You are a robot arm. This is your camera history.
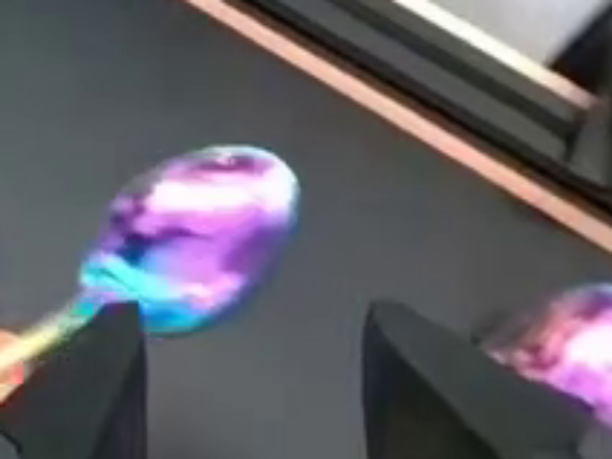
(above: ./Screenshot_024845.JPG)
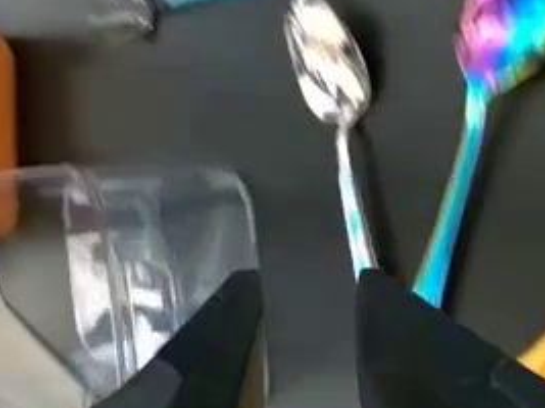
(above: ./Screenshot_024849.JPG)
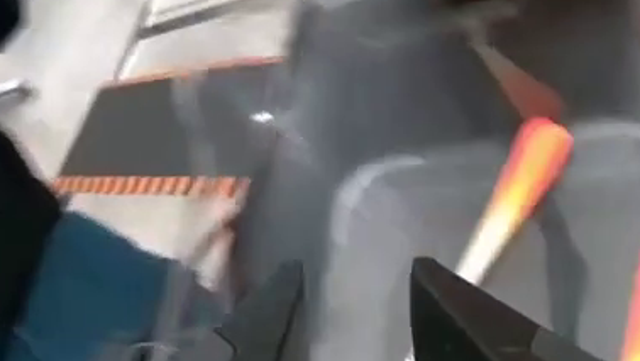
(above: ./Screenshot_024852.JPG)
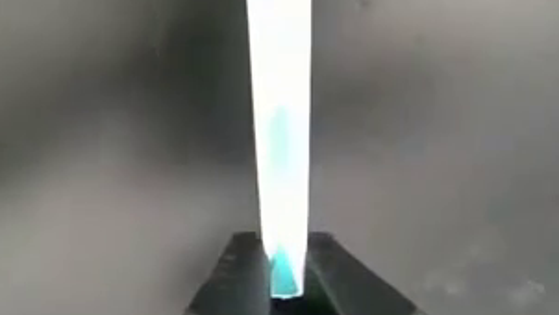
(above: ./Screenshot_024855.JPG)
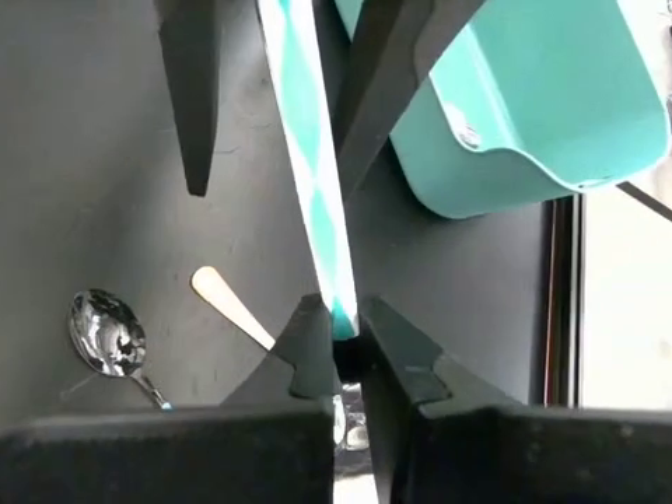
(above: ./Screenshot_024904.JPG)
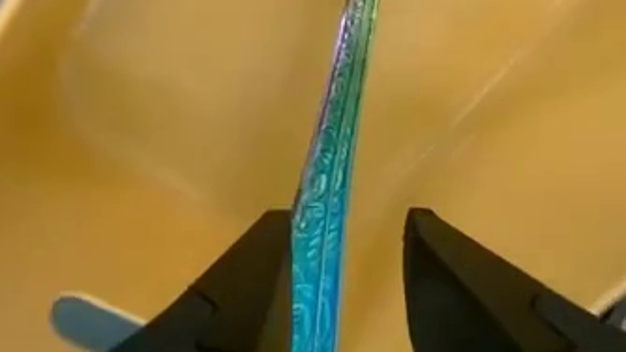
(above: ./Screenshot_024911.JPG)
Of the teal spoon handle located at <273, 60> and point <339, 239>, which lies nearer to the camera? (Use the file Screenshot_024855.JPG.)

The teal spoon handle located at <273, 60>.

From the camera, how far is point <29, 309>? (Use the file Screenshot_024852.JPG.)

Around 16.2 inches.

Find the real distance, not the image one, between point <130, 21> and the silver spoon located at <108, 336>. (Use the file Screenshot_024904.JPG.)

Around 8.3 inches.

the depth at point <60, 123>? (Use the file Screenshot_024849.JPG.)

Around 22.3 inches.

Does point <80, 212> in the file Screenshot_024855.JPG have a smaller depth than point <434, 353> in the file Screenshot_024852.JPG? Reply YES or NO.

NO.

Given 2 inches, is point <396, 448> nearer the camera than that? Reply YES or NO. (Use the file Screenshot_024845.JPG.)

NO.

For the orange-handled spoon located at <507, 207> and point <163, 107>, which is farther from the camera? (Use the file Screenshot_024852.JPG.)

Point <163, 107>.

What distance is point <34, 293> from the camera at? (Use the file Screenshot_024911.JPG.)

Around 5.8 inches.

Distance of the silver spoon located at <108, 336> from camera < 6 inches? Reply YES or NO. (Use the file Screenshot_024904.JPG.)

NO.

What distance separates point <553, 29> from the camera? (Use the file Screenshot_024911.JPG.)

Around 6.9 inches.

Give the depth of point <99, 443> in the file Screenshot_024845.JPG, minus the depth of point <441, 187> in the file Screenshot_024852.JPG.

-7.2 inches.

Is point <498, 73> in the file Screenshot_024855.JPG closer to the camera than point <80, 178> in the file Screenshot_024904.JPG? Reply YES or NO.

YES.

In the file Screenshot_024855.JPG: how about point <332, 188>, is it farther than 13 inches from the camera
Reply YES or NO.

NO.

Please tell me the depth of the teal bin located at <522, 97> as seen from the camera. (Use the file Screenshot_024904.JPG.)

Around 17.6 inches.

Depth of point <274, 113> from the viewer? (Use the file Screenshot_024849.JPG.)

Around 14.6 inches.

